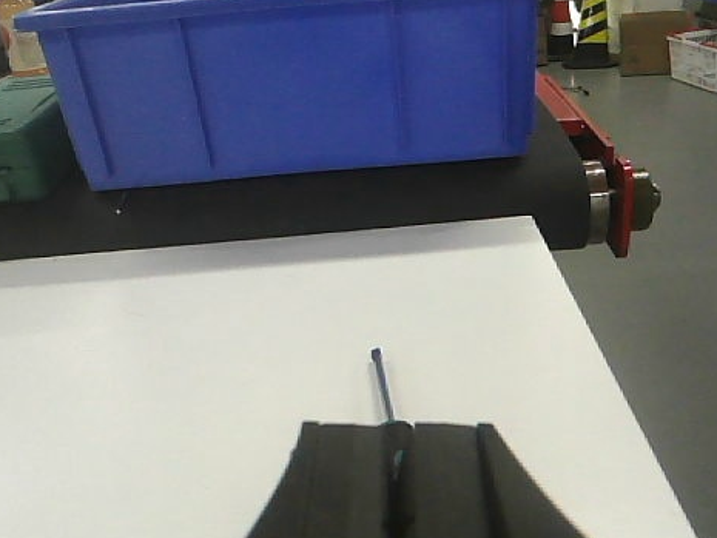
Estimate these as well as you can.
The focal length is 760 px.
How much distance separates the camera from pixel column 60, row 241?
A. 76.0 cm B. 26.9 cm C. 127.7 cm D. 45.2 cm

A

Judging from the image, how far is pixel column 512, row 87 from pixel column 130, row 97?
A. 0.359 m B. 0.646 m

A

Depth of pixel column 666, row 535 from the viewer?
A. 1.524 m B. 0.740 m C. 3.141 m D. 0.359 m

D

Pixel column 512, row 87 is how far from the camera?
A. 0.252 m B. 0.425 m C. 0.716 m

C

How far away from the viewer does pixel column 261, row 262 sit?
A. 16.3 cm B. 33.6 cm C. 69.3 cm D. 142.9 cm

C

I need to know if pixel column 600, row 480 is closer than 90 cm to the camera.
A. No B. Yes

B

